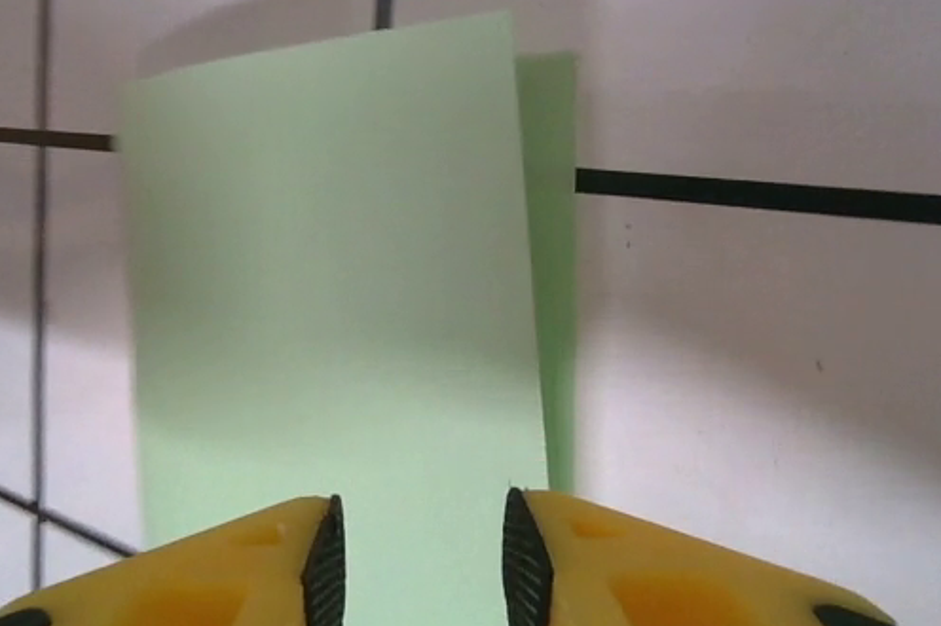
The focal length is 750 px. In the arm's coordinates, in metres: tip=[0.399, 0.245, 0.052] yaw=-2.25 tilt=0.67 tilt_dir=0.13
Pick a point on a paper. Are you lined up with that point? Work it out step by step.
Paper: pixel (336, 287)
Where the gripper would land if it went straight down: (540, 453)
Offset right in the image ≈ -0.040 m
Offset up in the image ≈ 0.028 m
Image right, in the arm's axes = (cos(yaw), sin(yaw)) = (cos(-2.25), sin(-2.25)) = (-0.628, -0.778)
Image up, in the arm's axes = (-sin(yaw), cos(yaw)) = (0.778, -0.628)
Move = offset right * image right + offset up * image up = -0.040 * (-0.628, -0.778) + 0.028 * (0.778, -0.628) = (0.047, 0.014) m
New position = tip + move = (0.399, 0.245) + (0.047, 0.014) = (0.446, 0.259) m
Distance to move = sqrt(0.047^2 + 0.014^2) = 0.049 m
Lined up (within 0.02 m)? 0.049 >= 0.02, so no
